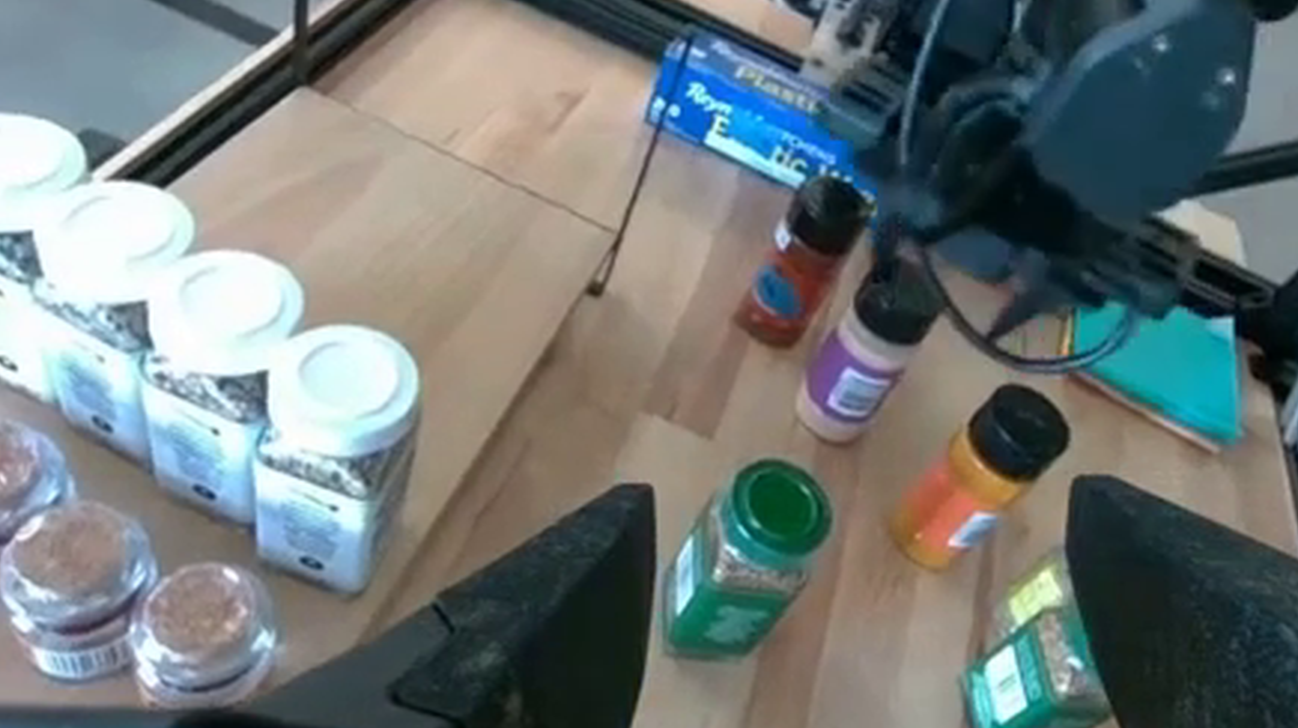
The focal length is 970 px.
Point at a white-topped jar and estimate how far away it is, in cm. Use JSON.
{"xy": [344, 377], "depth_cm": 30.8}
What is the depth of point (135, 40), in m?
1.782
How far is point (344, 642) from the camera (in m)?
0.360
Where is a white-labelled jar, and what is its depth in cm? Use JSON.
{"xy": [117, 225], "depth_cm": 31.3}
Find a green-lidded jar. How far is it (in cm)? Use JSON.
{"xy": [741, 565], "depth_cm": 39.3}
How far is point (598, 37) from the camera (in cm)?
76.4
